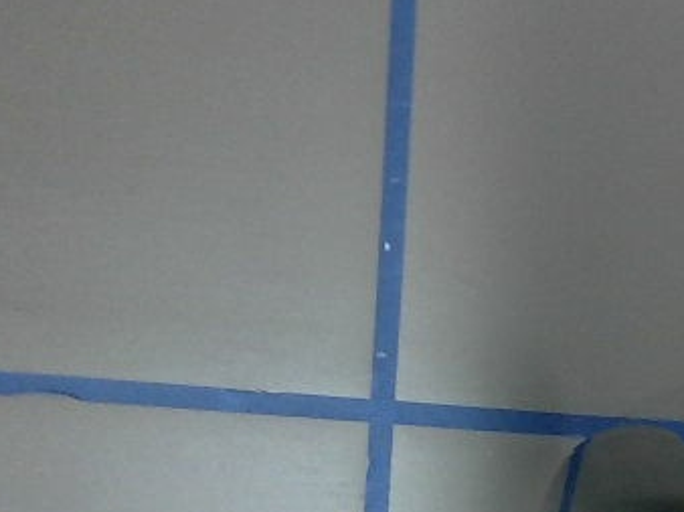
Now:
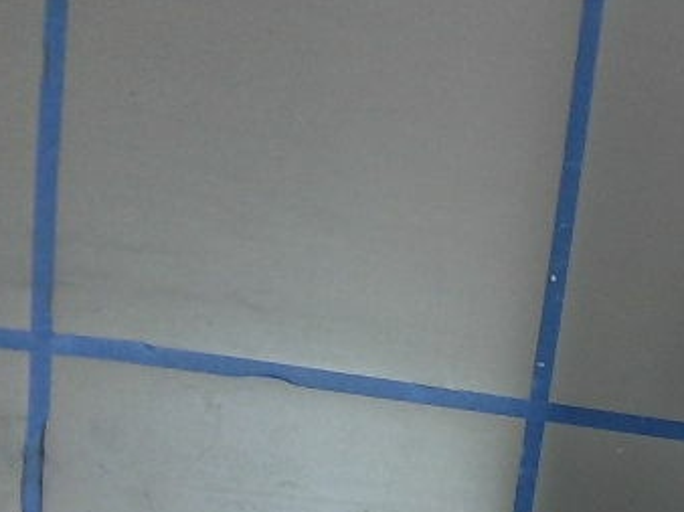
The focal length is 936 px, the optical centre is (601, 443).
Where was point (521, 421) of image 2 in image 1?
[363, 426]
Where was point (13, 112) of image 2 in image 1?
out of view
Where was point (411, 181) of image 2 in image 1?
[194, 134]
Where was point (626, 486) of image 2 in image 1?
[501, 497]
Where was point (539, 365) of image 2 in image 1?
[379, 356]
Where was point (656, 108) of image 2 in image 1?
[493, 18]
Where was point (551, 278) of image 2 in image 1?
[381, 244]
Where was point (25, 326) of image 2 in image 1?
out of view
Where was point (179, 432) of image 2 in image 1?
out of view
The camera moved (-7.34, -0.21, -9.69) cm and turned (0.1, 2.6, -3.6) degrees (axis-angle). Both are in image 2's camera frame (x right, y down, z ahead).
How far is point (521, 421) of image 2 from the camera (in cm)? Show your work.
Same point in image 1: (363, 426)
Lens distortion: small
Corrected for the turn = (363, 426) rotated by (-0.1, -2.6, 3.6) degrees = (319, 411)
Disparity in x = 319 - 521 = -202 px
Pixels from centre = 319 - 601 = -282 px
Depth = (focal length × move right - pixels from centre × move ahead) / disparity = (936 × (-7.34) - (-282) × (-9.69)) / (-202) = (-6870.24 - 2732.58) / (-202) = -9602.82 / (-202) = 47.5 cm
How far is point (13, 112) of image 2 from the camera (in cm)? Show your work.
Same point in image 1: out of view, so can't triangulate
Depth by eye ≈ 43.0 cm
